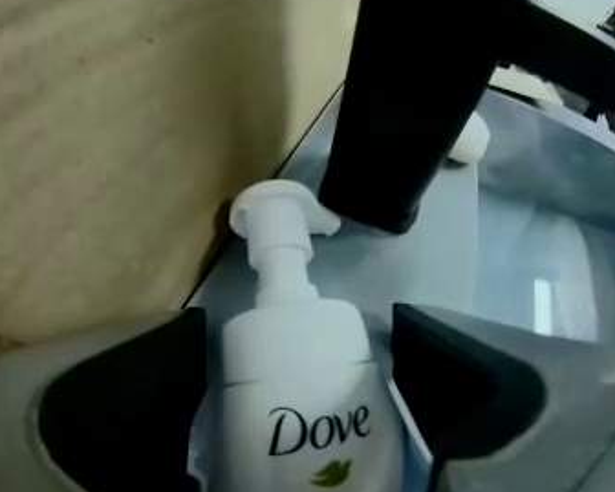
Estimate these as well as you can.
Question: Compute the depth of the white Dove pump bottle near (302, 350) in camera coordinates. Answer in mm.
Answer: 78 mm

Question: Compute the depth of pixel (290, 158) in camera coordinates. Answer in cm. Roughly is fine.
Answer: 16 cm

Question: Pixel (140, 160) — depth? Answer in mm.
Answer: 60 mm

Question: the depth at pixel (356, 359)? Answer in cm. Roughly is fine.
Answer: 8 cm

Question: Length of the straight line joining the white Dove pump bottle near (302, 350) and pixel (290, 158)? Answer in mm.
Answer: 114 mm

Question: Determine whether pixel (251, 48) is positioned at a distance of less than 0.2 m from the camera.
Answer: yes

